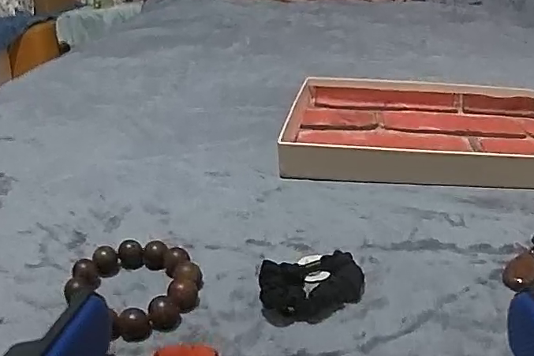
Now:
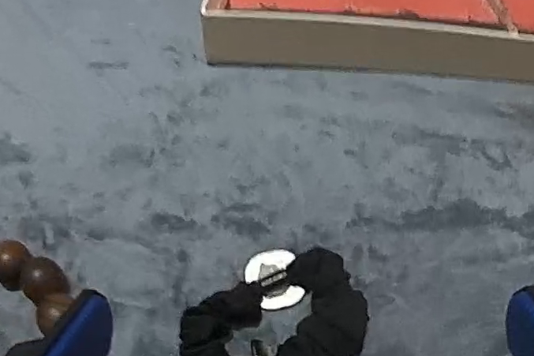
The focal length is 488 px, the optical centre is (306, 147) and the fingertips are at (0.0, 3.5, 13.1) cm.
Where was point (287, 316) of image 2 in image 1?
[318, 284]
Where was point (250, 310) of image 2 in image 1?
[299, 275]
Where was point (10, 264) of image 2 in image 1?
[157, 251]
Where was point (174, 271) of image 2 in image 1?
[257, 263]
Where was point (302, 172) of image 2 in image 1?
[335, 224]
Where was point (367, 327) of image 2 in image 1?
[363, 290]
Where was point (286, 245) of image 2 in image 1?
[322, 254]
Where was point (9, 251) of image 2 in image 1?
[156, 245]
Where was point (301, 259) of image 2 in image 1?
[329, 255]
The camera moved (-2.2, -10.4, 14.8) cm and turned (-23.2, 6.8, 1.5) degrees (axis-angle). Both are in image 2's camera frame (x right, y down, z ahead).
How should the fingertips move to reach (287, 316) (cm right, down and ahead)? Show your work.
Match in image 1: (318, 284)
Lens distortion: small
With the camera's turn undone = (318, 284) rotated by (23.2, -6.8, -1.5) degrees = (261, 83)
Parallax in y = 83 - 316 = -233 px
Pixels from centre = 83 - 147 = -64 px
Depth = (focal length * move down - pixels from centre * move ahead) / parallax = (488 * (-10.4) - (-64) * 14.8) / (-233) = (-5075.2 - (-947.2)) / (-233) = -4128 / (-233) = 17.7 cm
Right of the camera: about -0.7 cm
Down from the camera: about 6.4 cm
From the fingertips = (right, down, depth) - fingertips = (-0.7, 6.4, 17.7) - (0.0, 3.5, 13.1) = (-0.7, 2.9, 4.6) cm
Is that point where the fingertips would close? no
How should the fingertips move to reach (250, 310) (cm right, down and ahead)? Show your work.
Match in image 1: (299, 275)
Lens distortion: small
With the camera's turn undone = (299, 275) rotated by (23.2, -6.8, -1.5) degrees = (241, 75)
Parallax in y = 75 - 310 = -235 px
Pixels from centre = 75 - 147 = -72 px
Depth = (focal length * move down - pixels from centre * move ahead) / parallax = (488 * (-10.4) - (-72) * 14.8) / (-235) = (-5075.2 - (-1065.6)) / (-235) = -4009.6 / (-235) = 17.1 cm
Right of the camera: about -2.0 cm
Down from the camera: about 6.0 cm
From the fingertips = (right, down, depth) - fingertips = (-2.0, 6.0, 17.1) - (0.0, 3.5, 13.1) = (-2.0, 2.5, 4.0) cm
Is that point where the fingertips would close? no
